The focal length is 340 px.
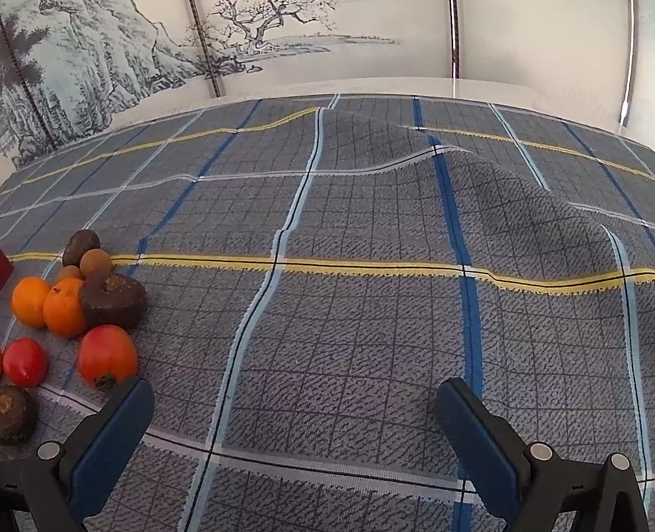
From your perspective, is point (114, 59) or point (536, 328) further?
point (114, 59)

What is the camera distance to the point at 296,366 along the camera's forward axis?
0.143 m

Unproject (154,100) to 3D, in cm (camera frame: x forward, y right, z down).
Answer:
(61.4, -37.7, -37.8)

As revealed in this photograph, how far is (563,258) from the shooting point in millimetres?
159

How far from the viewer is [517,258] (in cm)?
17.5

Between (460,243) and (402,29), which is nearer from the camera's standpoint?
(460,243)

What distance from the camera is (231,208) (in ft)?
0.783

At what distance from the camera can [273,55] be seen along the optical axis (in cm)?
56.4

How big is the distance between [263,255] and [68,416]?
0.485 feet

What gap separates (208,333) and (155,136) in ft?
1.247

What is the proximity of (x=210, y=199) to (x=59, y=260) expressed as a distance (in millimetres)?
149

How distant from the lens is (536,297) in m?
0.156

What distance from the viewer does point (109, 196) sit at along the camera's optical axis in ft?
0.970

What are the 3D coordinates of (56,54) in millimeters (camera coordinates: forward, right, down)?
(465, -605, -511)

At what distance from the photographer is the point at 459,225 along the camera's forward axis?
0.200 m

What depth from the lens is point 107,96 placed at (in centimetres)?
58.0

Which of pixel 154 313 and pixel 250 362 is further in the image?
pixel 154 313

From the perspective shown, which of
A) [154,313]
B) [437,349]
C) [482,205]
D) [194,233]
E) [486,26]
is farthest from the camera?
[486,26]

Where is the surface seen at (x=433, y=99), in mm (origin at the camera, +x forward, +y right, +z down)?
(382, 142, -215)

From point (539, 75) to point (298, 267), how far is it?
696 millimetres

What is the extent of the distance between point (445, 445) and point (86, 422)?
0.395ft

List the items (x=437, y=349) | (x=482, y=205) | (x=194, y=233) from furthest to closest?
(x=194, y=233), (x=482, y=205), (x=437, y=349)

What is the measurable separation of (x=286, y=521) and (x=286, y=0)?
0.708 m
